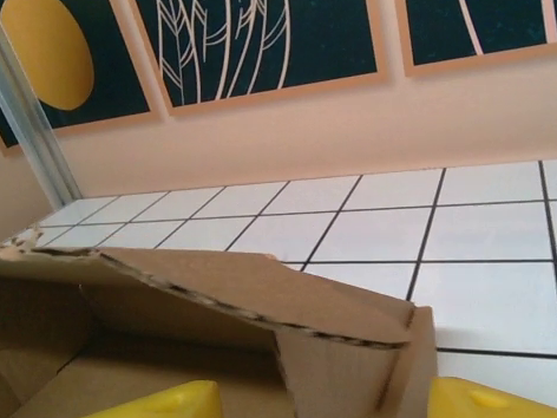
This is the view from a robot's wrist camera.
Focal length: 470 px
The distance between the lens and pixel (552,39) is 463 millimeters.
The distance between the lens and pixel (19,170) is 795 millimeters.
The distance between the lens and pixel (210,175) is 717 millimeters.
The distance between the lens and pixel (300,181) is 606 millimeters.
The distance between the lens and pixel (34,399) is 313 millimeters.
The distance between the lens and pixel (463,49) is 502 millimeters.
